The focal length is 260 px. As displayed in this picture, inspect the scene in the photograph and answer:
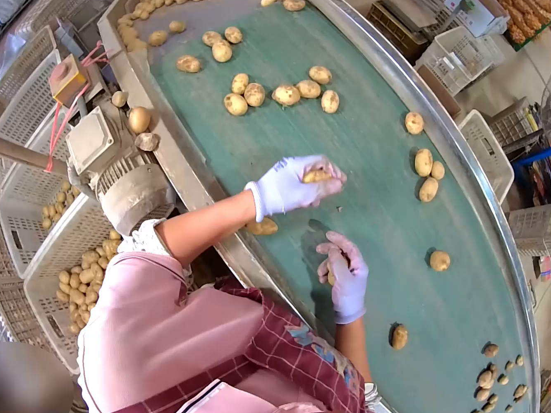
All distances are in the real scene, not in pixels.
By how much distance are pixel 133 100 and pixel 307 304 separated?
53.9 centimetres

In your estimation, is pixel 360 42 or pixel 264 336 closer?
pixel 264 336

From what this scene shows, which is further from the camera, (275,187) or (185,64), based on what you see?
(185,64)

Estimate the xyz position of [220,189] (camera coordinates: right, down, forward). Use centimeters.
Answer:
(-10.1, -3.2, 46.6)

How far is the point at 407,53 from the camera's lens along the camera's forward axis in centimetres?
157.8

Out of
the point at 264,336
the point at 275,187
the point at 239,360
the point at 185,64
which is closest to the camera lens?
the point at 239,360

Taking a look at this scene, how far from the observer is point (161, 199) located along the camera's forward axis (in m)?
0.408

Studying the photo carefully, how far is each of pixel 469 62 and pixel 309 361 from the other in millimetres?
2363

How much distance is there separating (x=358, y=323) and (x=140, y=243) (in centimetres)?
36.2

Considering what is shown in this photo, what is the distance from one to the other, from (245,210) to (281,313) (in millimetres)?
147

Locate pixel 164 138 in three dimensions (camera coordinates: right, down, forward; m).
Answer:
(-0.204, -0.122, 0.427)

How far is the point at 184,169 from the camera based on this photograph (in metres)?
0.424

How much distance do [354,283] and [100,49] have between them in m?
0.797

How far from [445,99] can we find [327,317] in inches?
35.89

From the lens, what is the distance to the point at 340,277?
15.13 inches

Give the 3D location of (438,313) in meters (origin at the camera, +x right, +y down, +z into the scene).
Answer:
(0.382, 0.260, 0.478)

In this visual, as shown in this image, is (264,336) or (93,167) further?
(93,167)

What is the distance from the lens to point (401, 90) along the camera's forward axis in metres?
0.522

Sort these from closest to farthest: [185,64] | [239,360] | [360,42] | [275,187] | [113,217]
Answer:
[239,360] → [275,187] → [113,217] → [185,64] → [360,42]

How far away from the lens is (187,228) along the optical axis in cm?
33.7

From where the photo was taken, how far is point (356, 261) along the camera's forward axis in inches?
15.84

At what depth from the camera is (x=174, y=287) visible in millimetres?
299

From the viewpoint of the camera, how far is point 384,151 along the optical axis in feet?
1.701
